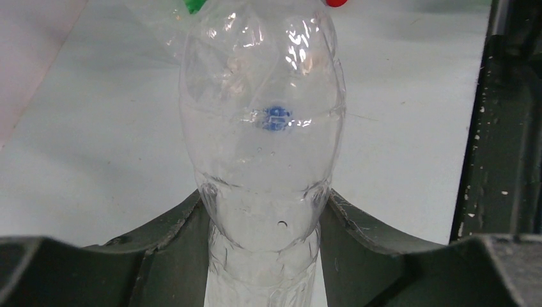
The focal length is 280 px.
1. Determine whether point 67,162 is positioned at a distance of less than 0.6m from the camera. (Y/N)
Y
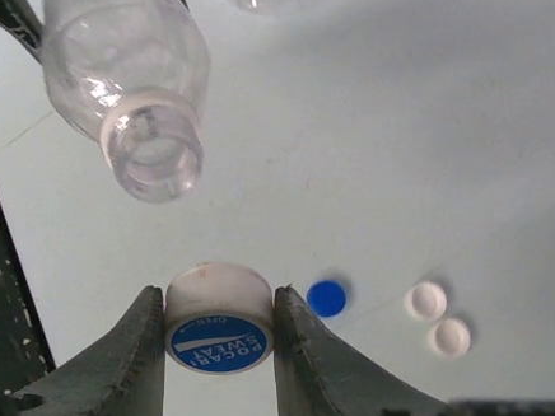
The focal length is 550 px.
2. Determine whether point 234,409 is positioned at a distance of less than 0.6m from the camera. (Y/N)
Y
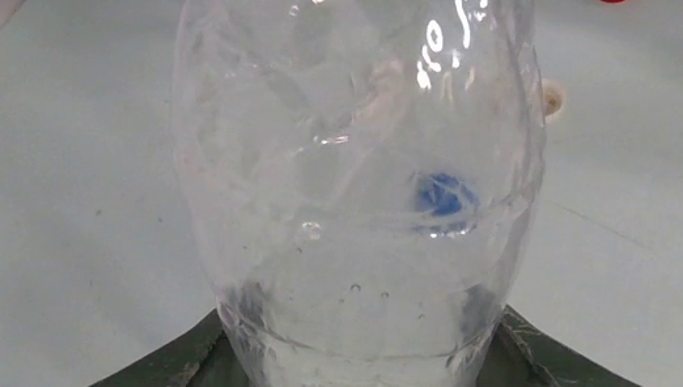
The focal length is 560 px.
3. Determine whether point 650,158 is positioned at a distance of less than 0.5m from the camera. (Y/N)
Y
